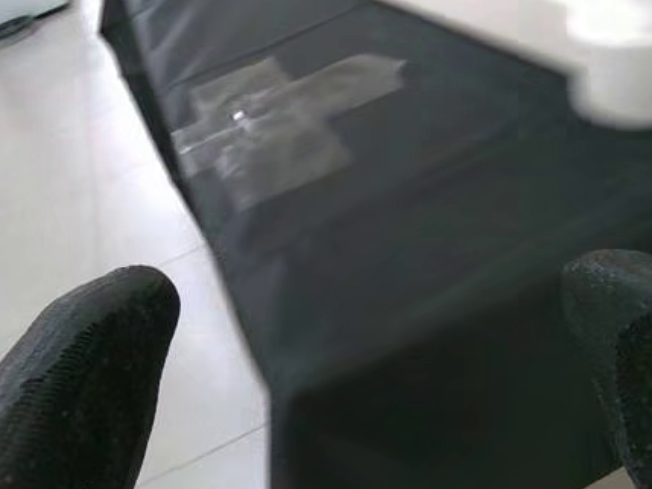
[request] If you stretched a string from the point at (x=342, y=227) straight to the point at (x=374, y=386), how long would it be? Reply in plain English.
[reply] Close to 7.2 centimeters.
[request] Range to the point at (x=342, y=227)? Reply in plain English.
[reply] Roughly 24.3 centimeters from the viewpoint.
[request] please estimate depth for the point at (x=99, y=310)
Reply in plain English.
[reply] Its depth is about 8.0 centimeters.
